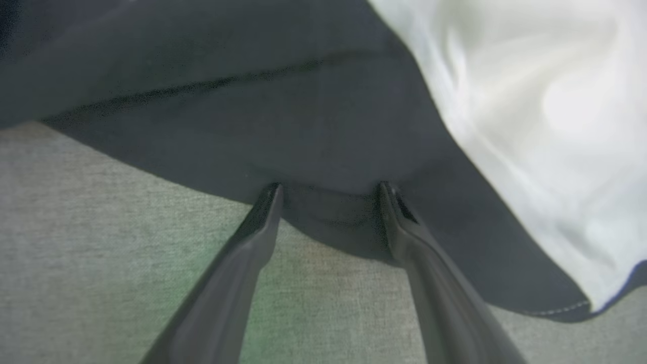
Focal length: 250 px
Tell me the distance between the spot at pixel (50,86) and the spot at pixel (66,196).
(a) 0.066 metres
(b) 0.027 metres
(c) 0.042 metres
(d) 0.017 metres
c
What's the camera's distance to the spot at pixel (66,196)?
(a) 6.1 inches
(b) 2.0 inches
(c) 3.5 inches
c
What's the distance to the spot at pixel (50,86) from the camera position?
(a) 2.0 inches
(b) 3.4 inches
b
